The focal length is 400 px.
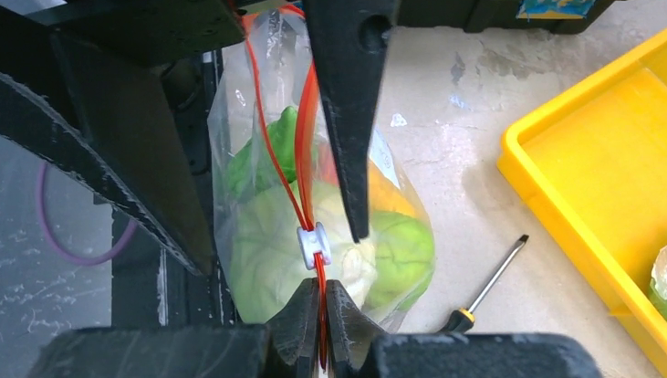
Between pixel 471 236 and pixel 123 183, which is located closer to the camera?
pixel 123 183

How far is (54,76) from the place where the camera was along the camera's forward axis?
0.089m

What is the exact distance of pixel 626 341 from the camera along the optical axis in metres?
0.361

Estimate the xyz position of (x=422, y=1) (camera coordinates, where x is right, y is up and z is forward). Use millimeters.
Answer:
(91, 192, 403)

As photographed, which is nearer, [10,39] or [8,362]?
[10,39]

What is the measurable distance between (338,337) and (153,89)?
0.345ft

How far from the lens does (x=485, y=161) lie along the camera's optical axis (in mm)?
412

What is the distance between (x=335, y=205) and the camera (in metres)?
0.210

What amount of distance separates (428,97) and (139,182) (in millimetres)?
372

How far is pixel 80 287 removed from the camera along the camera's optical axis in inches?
14.36

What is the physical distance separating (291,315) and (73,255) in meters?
0.366

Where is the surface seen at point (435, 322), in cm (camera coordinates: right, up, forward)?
(9.4, -12.3, 36.5)

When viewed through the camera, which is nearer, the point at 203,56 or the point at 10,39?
the point at 10,39

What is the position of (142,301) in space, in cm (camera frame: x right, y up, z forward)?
(-17.6, -10.4, 36.2)

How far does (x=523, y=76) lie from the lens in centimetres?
44.2

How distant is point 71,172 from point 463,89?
409mm

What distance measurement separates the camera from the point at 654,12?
470 mm

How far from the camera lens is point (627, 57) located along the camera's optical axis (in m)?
0.378

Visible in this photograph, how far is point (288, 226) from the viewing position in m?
0.218

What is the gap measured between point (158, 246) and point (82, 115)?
313 millimetres

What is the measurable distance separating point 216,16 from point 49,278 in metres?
0.368

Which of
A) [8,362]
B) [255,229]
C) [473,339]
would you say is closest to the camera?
[473,339]

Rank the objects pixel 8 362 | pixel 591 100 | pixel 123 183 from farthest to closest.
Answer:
pixel 591 100
pixel 8 362
pixel 123 183
